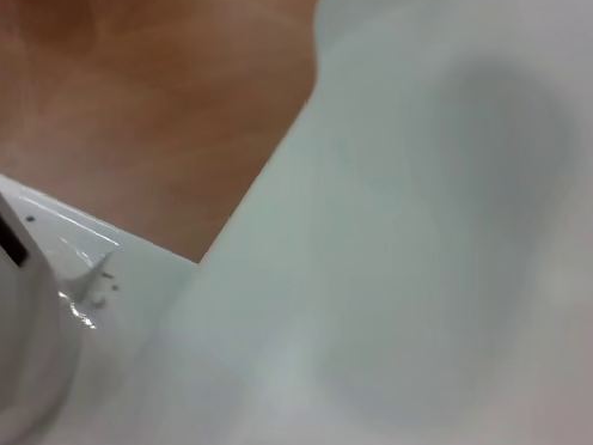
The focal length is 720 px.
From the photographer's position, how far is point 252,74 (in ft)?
3.519

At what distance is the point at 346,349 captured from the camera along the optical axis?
291mm

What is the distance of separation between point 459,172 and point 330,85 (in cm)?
7.3

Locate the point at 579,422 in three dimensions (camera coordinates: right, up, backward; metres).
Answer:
(0.110, -0.078, -0.286)

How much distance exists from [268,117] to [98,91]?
0.252m

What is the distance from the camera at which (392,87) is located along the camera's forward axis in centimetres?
34.6

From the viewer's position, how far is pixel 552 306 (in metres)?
0.306

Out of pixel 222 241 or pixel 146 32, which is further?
pixel 146 32

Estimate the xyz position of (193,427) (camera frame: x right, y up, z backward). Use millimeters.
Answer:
(-39, -78, -274)

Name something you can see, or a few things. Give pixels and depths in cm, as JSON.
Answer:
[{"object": "wooden floor", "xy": [126, 65], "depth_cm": 107.3}]

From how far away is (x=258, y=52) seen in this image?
43.13 inches

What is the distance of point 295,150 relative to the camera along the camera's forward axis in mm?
329

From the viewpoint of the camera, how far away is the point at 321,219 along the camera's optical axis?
1.034 feet

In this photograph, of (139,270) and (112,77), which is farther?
(112,77)

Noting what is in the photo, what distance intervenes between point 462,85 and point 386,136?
0.047 m

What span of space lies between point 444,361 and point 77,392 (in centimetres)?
42.9

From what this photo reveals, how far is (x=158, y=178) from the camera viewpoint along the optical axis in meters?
0.968

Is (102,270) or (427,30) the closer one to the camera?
(427,30)
